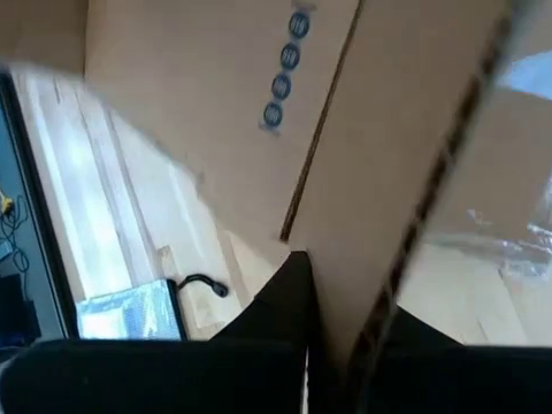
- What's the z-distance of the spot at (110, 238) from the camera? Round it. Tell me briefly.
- From the viewpoint of this photo, the spot at (110, 238) is 48 centimetres away.
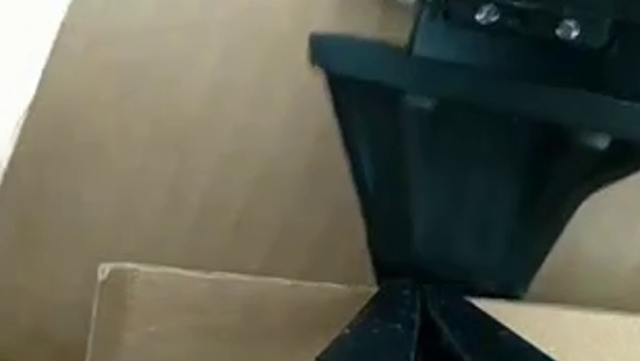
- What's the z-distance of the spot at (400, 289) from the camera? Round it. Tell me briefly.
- From the viewpoint of this photo, the spot at (400, 289) is 10 centimetres away.
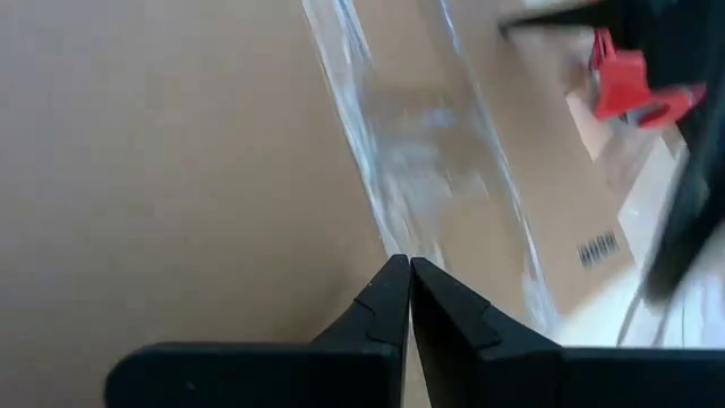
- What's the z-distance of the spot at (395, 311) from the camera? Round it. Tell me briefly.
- From the viewpoint of this photo, the spot at (395, 311) is 7 centimetres away.
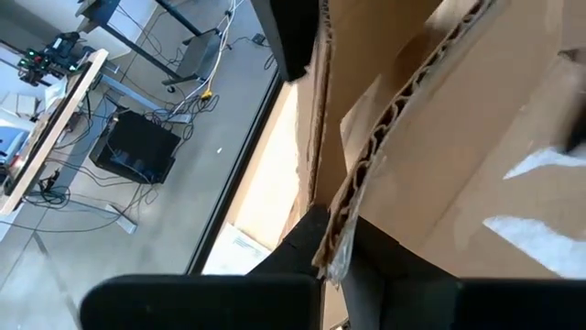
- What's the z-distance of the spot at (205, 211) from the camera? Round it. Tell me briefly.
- From the viewpoint of this photo, the spot at (205, 211) is 189 centimetres away.
